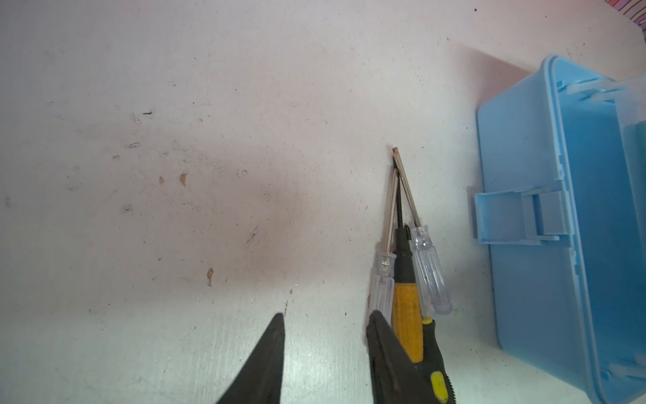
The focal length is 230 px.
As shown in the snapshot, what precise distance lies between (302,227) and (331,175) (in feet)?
0.16

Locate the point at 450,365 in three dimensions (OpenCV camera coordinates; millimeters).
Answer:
(114, 142, 205)

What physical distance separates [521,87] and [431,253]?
0.566 feet

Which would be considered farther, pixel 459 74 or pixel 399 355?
pixel 459 74

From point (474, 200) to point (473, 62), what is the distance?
16.3cm

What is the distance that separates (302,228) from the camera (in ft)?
0.58

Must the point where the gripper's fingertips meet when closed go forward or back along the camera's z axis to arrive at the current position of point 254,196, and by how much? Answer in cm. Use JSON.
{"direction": "forward", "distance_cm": 7.3}

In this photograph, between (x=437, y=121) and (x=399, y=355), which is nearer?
(x=399, y=355)

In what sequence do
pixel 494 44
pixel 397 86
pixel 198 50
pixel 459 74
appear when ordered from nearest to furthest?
pixel 198 50 < pixel 397 86 < pixel 459 74 < pixel 494 44

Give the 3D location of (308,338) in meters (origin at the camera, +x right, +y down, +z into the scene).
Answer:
(-0.013, 0.096, 0.166)

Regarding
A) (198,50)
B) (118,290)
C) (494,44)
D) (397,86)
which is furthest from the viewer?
(494,44)

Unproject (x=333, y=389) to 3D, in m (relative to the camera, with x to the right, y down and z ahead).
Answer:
(0.006, 0.132, 0.167)

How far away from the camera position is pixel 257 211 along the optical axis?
0.17 metres

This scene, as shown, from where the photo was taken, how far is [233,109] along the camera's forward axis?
17.1 cm

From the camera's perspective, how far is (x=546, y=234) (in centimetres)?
18.2

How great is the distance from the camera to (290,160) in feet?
0.59

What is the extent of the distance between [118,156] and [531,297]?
33.3cm

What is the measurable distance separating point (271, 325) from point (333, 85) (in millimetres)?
185

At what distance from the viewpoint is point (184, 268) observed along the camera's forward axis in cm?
14.7

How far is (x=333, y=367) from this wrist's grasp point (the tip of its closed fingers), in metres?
0.10

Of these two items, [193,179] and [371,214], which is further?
[371,214]

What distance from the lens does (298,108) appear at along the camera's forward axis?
0.19m

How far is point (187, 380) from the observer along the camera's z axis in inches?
5.49

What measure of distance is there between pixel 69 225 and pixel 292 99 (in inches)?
6.39

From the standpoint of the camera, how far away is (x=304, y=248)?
0.17 meters

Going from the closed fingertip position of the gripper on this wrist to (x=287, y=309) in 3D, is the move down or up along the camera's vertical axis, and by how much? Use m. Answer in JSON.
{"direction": "down", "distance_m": 0.025}

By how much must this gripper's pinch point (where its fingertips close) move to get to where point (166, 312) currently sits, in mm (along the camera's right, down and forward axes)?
(-98, 15, 46)
